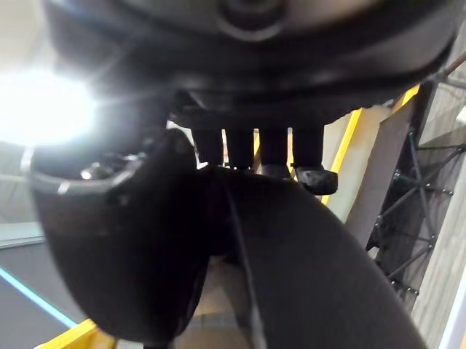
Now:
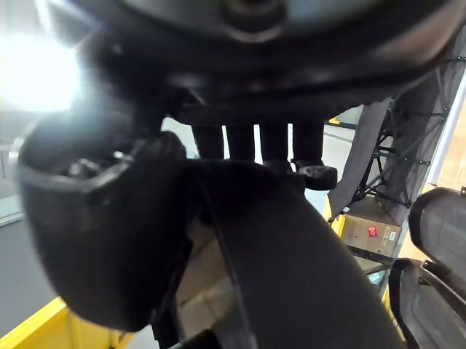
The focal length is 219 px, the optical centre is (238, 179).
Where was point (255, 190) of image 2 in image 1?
moved
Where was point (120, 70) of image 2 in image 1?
moved
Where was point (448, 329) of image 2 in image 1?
out of view
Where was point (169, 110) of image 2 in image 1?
on the gripper
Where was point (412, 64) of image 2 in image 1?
on the gripper
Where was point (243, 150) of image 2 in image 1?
moved
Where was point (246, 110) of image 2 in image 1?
on the gripper
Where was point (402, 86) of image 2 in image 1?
on the gripper
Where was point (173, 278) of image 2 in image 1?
on the gripper
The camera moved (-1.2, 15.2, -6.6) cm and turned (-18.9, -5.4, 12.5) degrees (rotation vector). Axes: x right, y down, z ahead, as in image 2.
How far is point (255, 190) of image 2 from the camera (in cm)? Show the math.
In image 1: it moved, so can't triangulate
Depth by eye ≈ 6.6 cm
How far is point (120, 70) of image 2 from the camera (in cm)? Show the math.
In image 1: it moved, so can't triangulate
Depth by eye ≈ 4.7 cm
